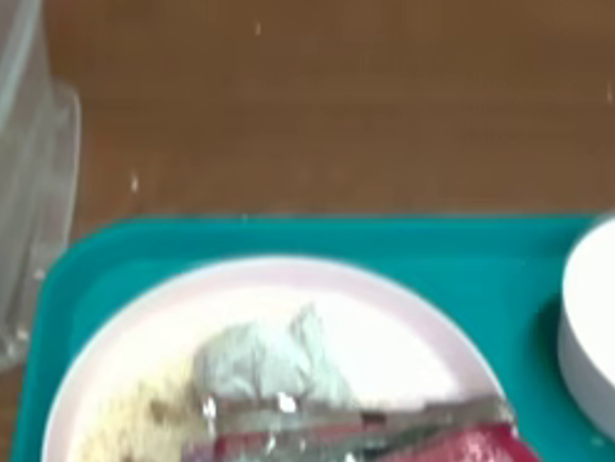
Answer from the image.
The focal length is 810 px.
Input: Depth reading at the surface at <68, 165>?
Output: The surface at <68, 165> is at a depth of 428 millimeters.
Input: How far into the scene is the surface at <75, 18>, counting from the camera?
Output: From the lens, the surface at <75, 18> is about 524 millimeters away.
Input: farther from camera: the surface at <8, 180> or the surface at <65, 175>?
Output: In terms of distance to the camera, between the surface at <8, 180> and the surface at <65, 175> the larger belongs to the surface at <65, 175>.
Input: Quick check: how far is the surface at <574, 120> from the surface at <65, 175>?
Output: The distance from the surface at <574, 120> to the surface at <65, 175> is 294 millimeters.
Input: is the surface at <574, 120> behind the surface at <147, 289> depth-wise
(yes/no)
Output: Yes
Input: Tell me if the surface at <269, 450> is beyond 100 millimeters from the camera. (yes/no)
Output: Yes
